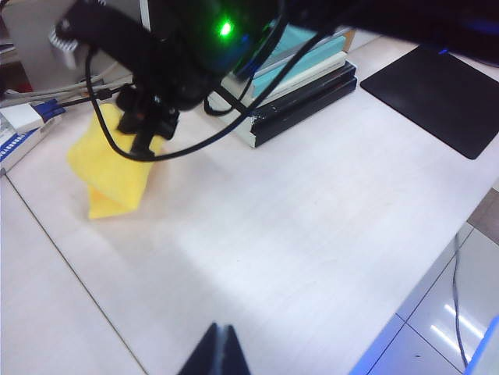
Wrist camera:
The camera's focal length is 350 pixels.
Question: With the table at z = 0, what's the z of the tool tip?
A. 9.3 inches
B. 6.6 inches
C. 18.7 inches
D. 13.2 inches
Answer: D

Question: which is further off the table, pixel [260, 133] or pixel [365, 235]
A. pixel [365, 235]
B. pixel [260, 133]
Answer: B

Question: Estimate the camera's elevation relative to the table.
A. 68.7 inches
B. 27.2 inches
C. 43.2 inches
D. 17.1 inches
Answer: D

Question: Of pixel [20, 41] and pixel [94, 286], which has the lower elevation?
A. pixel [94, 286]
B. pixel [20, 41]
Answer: A

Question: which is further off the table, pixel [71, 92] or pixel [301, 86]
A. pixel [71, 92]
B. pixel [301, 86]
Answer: B

